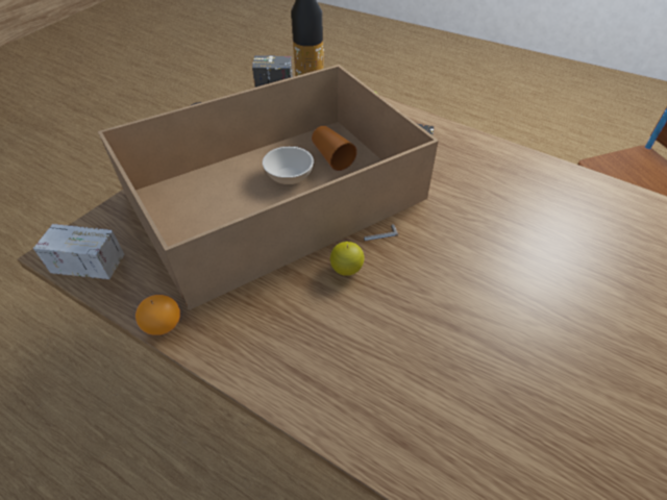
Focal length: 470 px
(1) Of the bowl @ 288,165 and the box @ 79,251, which lies nearer to the camera?
Solution: The box
(2) Measure how far the box @ 79,251 and the cup @ 330,144 are from each other. No need to be exact. Don't use digits.
Solution: Fifty-nine centimetres
(3) What's the range from the camera to pixel 173,315? No need to be exact. Don't use digits.
Solution: Eighty-six centimetres
